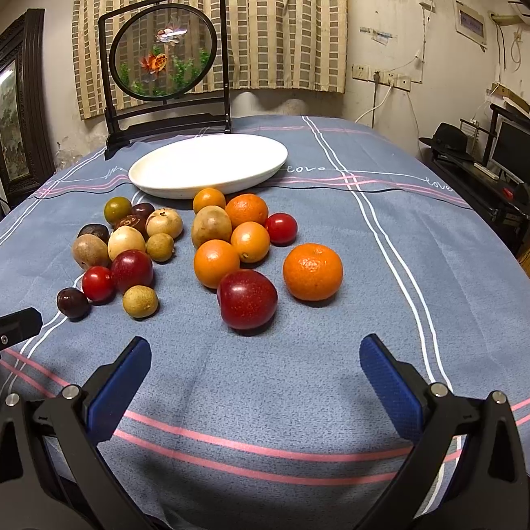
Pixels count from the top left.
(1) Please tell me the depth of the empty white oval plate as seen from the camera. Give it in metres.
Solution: 0.41
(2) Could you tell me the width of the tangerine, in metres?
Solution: 0.04
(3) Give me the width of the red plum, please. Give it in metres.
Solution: 0.04
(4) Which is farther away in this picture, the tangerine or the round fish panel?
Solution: round fish panel
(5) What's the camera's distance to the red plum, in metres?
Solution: 0.15
